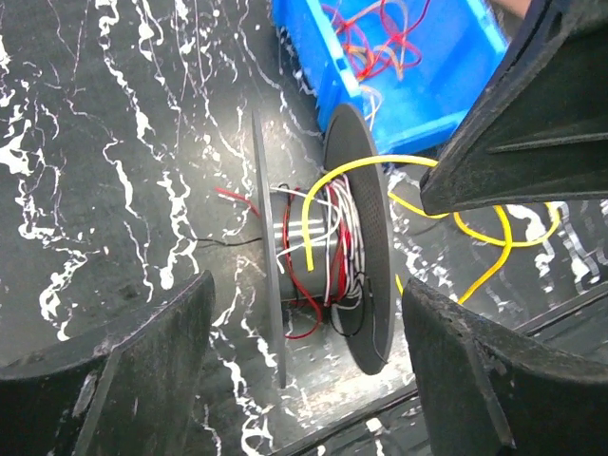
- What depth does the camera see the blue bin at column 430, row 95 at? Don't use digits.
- Forty-six centimetres.
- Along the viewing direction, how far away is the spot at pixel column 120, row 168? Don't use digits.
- Forty-one centimetres.
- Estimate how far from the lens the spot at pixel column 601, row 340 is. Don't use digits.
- Forty-two centimetres.
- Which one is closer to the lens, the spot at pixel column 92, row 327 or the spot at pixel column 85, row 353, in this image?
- The spot at pixel column 85, row 353.
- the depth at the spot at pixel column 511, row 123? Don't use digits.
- Fifteen centimetres.
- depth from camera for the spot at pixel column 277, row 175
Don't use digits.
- Forty-three centimetres.
